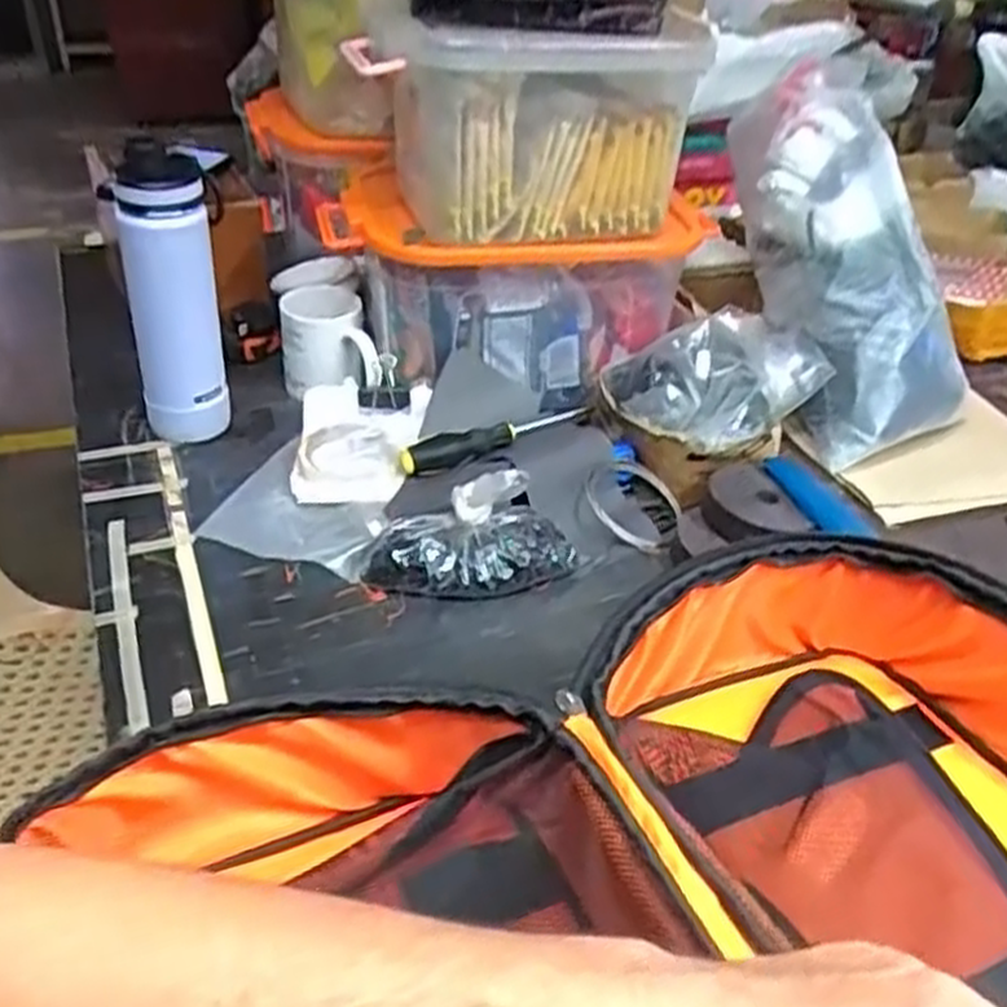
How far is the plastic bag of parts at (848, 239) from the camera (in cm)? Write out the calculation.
Edge pixels: (789, 73), (895, 445)
True span across the line of sight ≈ 38.4 cm
Span in pixels = √((895 - 789)² + (445 - 73)²) = 387 px
Focal length ≈ 940 px
Depth = focal length × true span / span in pixels = 940 × 38.4 / 387 = 93.3 cm
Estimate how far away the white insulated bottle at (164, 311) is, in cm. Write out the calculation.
Edge pixels: (154, 145), (191, 442)
True span across the line of sight ≈ 26.8 cm
Span in pixels = √((191 - 154)² + (442 - 145)²) = 299 px
Depth = focal length × true span / span in pixels = 940 × 26.8 / 299 = 84.3 cm
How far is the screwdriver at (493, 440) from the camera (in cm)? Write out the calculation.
Edge pixels: (403, 472), (590, 406)
True span across the line of sight ≈ 18.5 cm
Span in pixels = √((590 - 403)² + (472 - 406)²) = 198 px
Depth = focal length × true span / span in pixels = 940 × 18.5 / 198 = 87.8 cm
